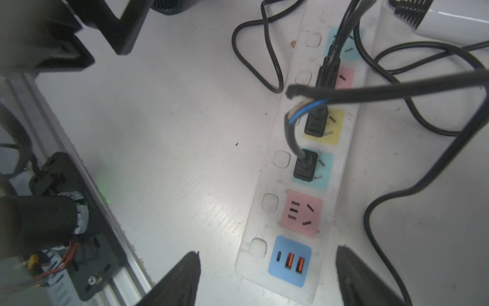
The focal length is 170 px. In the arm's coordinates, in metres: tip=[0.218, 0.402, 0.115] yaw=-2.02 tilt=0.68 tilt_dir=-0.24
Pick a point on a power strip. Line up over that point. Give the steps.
Power strip: pixel (281, 254)
Going straight down, the gripper lands at: (275, 231)
Gap right in the image: about 0.005 m
Gap up in the image: about -0.019 m
Image right, in the arm's axes = (cos(yaw), sin(yaw)) = (cos(-2.02), sin(-2.02)) = (-0.434, -0.901)
Image up, in the arm's axes = (-sin(yaw), cos(yaw)) = (0.901, -0.434)
Move = gap right * image right + gap up * image up = 0.005 * (-0.434, -0.901) + (-0.019) * (0.901, -0.434) = (-0.019, 0.004) m
Target = tip + move = (0.218, 0.402) + (-0.019, 0.004) = (0.199, 0.406) m
Length of the move = sqrt((-0.019)^2 + 0.004^2) = 0.019 m
Lined up already (within 0.02 m)? 0.019 < 0.02, so yes
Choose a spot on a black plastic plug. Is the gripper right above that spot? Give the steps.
Black plastic plug: pixel (304, 169)
Going straight down, the gripper lands at: (275, 231)
Gap right in the image: about 0.030 m
Gap up in the image: about 0.055 m
Image right, in the arm's axes = (cos(yaw), sin(yaw)) = (cos(-2.02), sin(-2.02)) = (-0.434, -0.901)
Image up, in the arm's axes = (-sin(yaw), cos(yaw)) = (0.901, -0.434)
Move = gap right * image right + gap up * image up = 0.030 * (-0.434, -0.901) + 0.055 * (0.901, -0.434) = (0.037, -0.051) m
Target = tip + move = (0.218, 0.402) + (0.037, -0.051) = (0.255, 0.351) m
Length of the move = sqrt(0.037^2 + (-0.051)^2) = 0.063 m
Lined up (within 0.02 m)? 0.063 >= 0.02, so no
